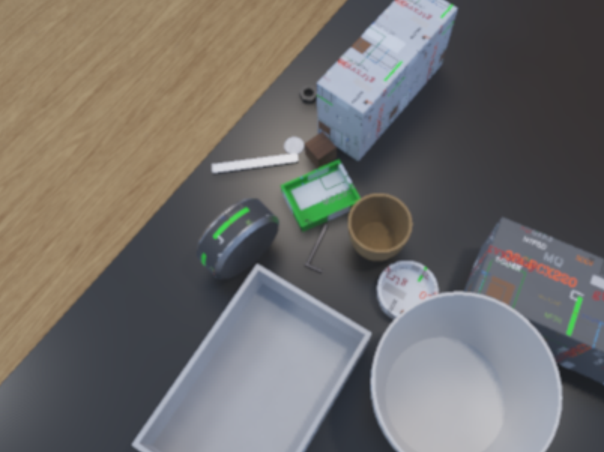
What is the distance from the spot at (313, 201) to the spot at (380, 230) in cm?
8.1 cm
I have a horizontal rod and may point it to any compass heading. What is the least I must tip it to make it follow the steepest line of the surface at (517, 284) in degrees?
0°
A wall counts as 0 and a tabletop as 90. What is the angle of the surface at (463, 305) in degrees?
6°
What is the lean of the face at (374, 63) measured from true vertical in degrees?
90°
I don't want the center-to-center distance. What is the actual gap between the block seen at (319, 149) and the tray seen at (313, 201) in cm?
0.5 cm
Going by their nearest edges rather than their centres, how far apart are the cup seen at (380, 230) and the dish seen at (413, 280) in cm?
0.7 cm
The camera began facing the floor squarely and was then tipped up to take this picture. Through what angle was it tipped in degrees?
22°
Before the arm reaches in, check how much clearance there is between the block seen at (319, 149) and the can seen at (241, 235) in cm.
8.4 cm
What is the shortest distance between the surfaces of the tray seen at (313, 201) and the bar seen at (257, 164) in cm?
2.3 cm
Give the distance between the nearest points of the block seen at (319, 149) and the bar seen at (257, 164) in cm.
0.9 cm
